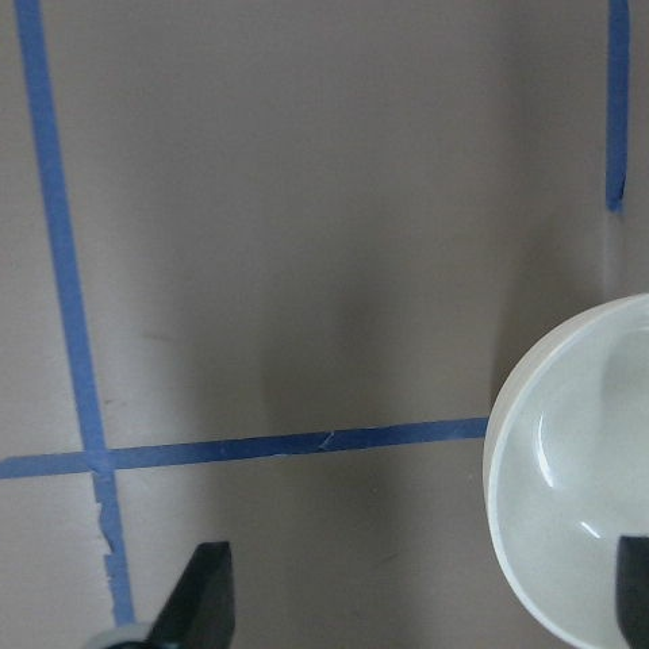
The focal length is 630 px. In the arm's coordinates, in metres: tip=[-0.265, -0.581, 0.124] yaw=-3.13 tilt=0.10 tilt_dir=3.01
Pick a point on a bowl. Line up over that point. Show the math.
Bowl: at (648, 418)
Where the gripper would land: (371, 414)
Error right in the picture ≈ 0.133 m
Error up in the picture ≈ -0.008 m
Picture right, in the arm's axes = (cos(yaw), sin(yaw)) = (cos(-3.13), sin(-3.13)) = (-1.000, -0.012)
Picture up, in the arm's axes = (-sin(yaw), cos(yaw)) = (0.012, -1.000)
Move = error right · picture right + error up · picture up = 0.133 · (-1.000, -0.012) + (-0.008) · (0.012, -1.000) = (-0.133, 0.006) m
New position = tip + move = (-0.265, -0.581) + (-0.133, 0.006) = (-0.398, -0.575) m
Distance to move = √((-0.133)² + 0.006²) = 0.133 m
Lined up already (within 0.02 m)? 0.133 ≥ 0.02, so no
